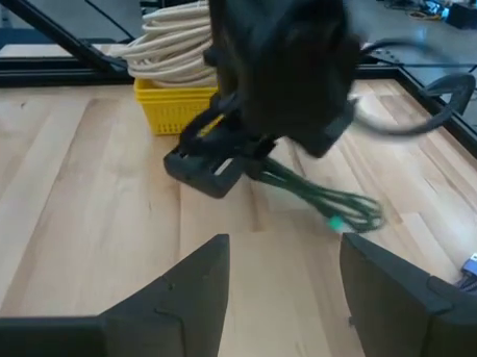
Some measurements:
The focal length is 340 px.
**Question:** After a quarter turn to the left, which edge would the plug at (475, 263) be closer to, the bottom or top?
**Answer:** Top

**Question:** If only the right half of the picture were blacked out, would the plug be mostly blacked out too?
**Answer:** Yes

